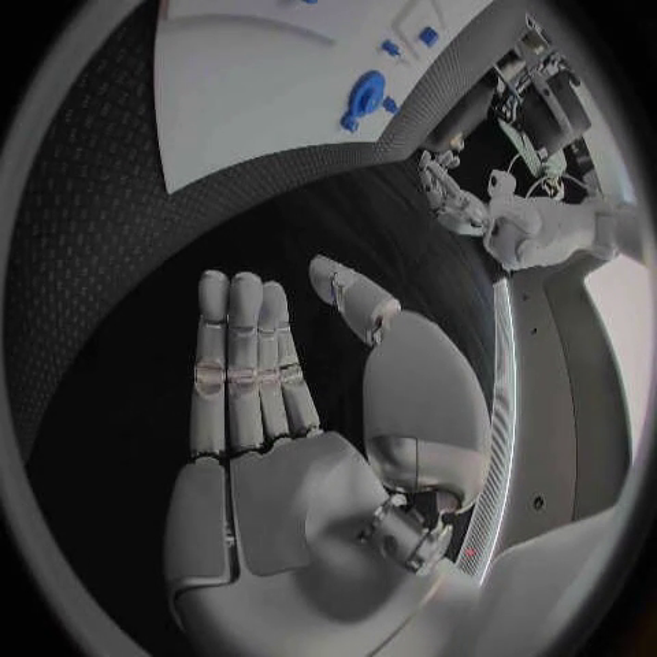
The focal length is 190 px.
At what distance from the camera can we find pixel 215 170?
0.131m

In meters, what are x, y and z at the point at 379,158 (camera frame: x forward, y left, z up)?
(0.415, -0.158, 0.379)

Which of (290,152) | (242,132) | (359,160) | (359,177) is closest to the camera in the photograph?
(242,132)

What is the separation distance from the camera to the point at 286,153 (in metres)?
0.189

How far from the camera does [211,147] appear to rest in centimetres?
10.9

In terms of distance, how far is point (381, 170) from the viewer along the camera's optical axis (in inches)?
50.25

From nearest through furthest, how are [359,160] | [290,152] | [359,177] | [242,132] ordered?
[242,132] → [290,152] → [359,160] → [359,177]

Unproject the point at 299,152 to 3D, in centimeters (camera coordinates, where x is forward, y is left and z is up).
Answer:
(20.2, 3.2, 18.8)

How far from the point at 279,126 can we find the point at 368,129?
20.8 centimetres

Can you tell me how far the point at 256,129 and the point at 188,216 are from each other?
0.322 feet

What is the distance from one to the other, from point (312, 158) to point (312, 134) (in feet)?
0.153

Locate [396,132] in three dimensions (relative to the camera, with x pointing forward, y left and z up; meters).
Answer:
(0.333, -0.180, 0.386)

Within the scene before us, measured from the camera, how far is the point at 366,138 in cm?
28.0

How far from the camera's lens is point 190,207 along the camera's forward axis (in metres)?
0.141

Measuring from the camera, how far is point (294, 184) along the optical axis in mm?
260

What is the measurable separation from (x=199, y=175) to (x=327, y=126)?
17.3 cm

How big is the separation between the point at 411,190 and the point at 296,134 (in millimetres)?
1782

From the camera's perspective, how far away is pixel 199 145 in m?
0.099

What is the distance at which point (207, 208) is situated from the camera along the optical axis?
0.162 meters

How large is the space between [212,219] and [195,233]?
0.082ft

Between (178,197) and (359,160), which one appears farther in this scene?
(359,160)
